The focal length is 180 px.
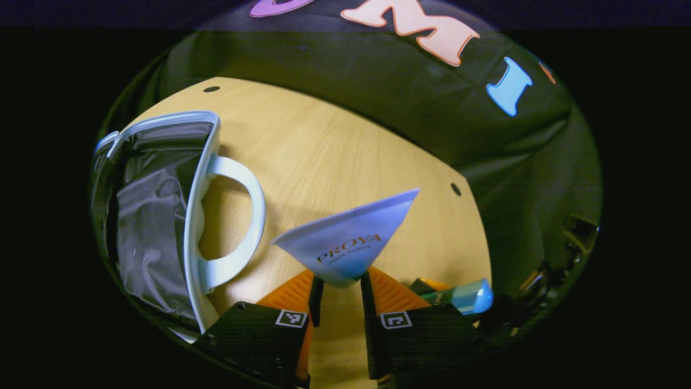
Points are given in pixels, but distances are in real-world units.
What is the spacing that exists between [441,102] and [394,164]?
27.4 centimetres

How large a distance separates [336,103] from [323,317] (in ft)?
1.85

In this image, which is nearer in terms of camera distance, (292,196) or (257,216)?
(257,216)

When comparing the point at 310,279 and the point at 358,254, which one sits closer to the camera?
the point at 358,254

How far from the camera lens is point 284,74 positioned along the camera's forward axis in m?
0.37

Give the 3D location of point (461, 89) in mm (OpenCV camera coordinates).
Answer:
(330, -347, 308)

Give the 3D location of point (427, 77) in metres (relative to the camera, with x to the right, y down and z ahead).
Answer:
(0.219, -0.362, 0.313)

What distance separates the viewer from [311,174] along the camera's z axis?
26.8cm

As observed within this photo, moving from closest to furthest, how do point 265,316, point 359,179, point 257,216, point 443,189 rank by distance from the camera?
point 265,316 → point 257,216 → point 359,179 → point 443,189

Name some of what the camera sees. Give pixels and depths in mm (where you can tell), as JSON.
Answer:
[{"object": "bench", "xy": [334, 151], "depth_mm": 326}, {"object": "pale blue tube", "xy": [351, 237], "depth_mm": 81}, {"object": "blue bottle", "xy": [467, 296]}]

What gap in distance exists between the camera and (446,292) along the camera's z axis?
0.435ft

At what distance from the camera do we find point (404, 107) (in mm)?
414

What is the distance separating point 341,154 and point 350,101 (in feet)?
0.81

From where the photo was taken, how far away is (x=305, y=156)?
0.28 metres

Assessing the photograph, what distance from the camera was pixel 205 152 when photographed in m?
0.13

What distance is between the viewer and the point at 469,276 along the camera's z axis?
0.925ft

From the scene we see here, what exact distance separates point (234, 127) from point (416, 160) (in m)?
0.46

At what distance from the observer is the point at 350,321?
0.16m
